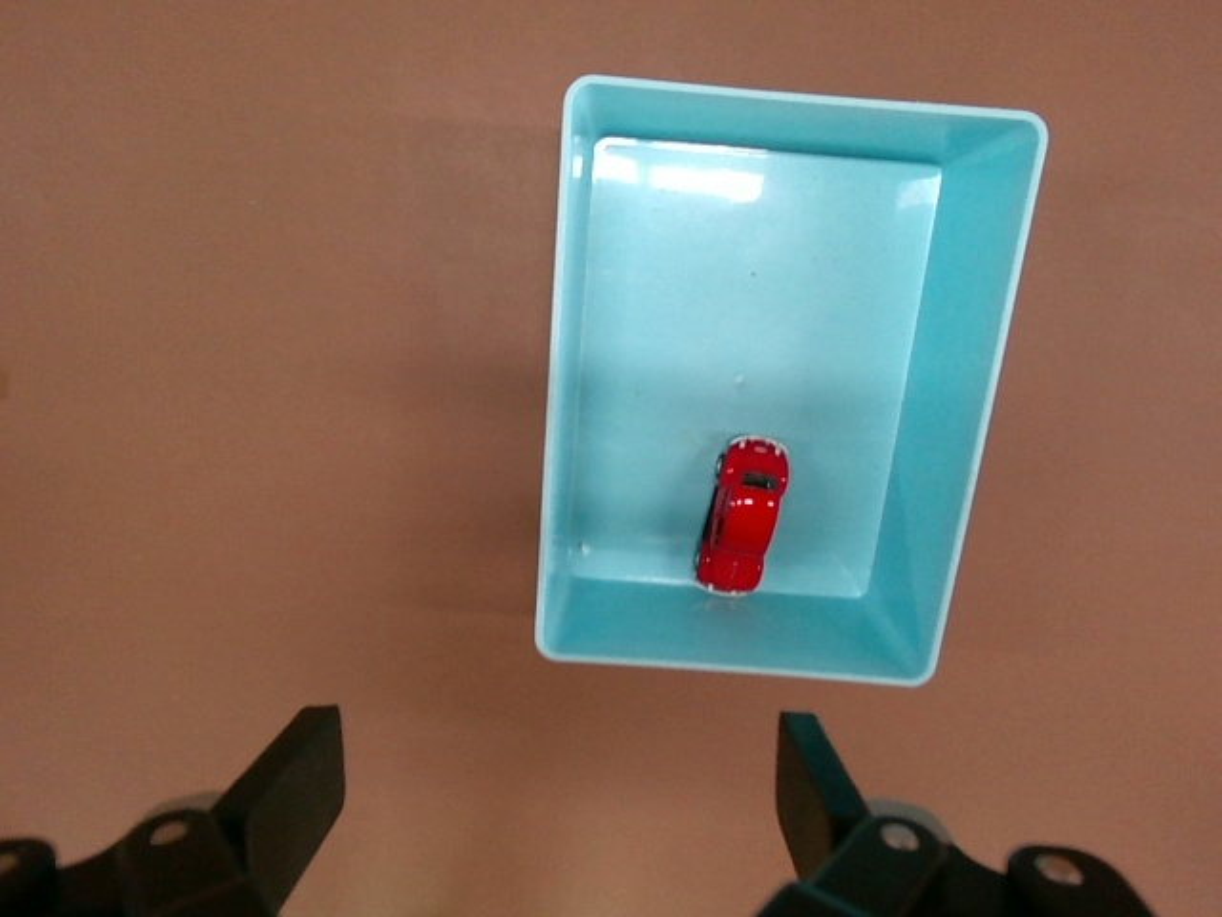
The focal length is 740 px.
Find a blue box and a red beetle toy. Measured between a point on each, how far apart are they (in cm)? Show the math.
Blue box: at (787, 268), depth ≈ 47.9 cm
Red beetle toy: at (753, 467), depth ≈ 48.1 cm
Gap in the image plane ≈ 13.1 cm
Depth gap = 48.1 - 47.9 = 0.2 cm
Total distance = √(gap in the image plane² + depth gap²) = √(13.1² + 0.2²) = 13.1 cm
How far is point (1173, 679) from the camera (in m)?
0.552
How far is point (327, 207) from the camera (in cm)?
47.4
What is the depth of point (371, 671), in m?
0.559
